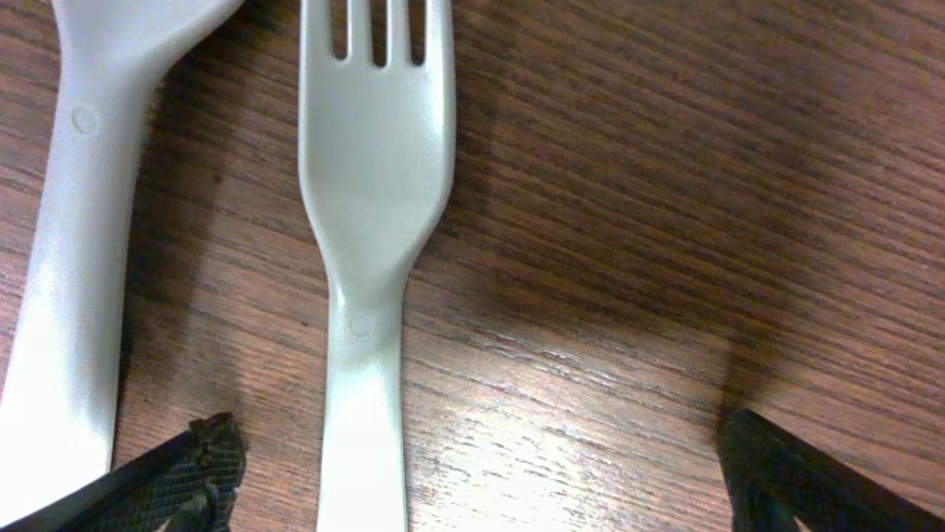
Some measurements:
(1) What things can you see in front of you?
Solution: I can see a fork, part of another utensil that widens at the top, a wooden-looking surface and my two black gripper fingertips.
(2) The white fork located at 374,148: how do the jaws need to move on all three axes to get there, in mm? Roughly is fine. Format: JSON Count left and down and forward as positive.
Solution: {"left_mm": 15, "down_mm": -56, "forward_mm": 6}
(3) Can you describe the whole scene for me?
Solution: A pale grey fork lies upright in the view on a dark brown, wood-grained surface, with its tines cut off at the top edge. To its left is a second pale utensil, only partly in view. My dark gripper fingertips show at the lower left and lower right, and light reflects off the surface between them.
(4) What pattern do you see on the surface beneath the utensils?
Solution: Streaky wood grain
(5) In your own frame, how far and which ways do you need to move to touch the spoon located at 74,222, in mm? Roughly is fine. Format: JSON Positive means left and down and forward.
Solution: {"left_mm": 65, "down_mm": -45, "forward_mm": 2}
